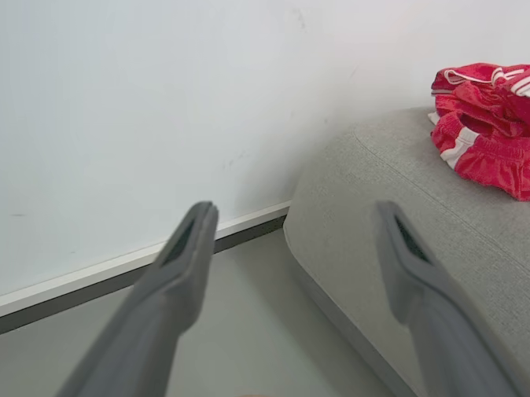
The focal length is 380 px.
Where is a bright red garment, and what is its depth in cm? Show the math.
Position in the image: (506, 107)
Edges: (523, 65), (523, 200)
Apparent span = 200 - 65 = 135 px
Real span: about 15.6 cm
Depth = focal length * real span / apparent span = 380 * 15.6 / 135 = 43.9 cm
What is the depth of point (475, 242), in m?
0.424
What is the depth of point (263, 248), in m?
0.783
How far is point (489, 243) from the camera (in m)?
0.419
